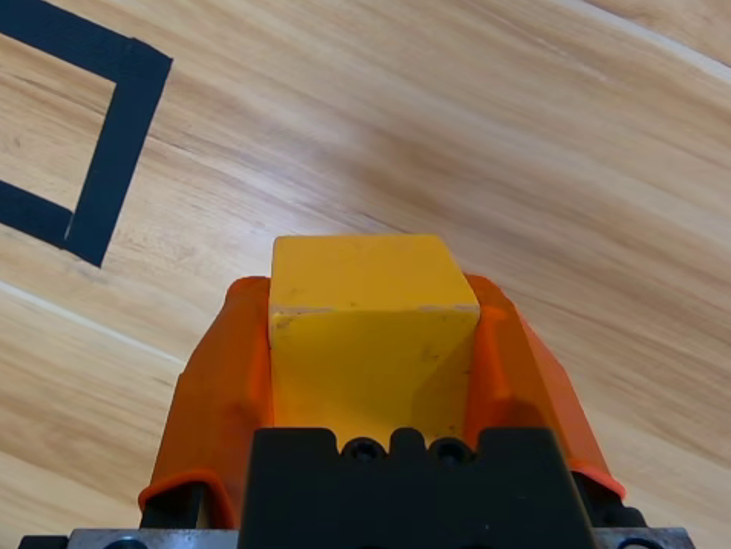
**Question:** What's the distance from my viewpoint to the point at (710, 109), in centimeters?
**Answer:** 25

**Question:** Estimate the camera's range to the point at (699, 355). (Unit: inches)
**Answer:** 11

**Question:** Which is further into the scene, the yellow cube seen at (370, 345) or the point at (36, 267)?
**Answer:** point at (36, 267)

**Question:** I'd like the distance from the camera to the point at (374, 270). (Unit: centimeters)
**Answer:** 14

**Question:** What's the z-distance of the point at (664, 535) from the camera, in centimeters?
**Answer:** 8

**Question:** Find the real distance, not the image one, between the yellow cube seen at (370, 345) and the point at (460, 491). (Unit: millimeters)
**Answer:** 53

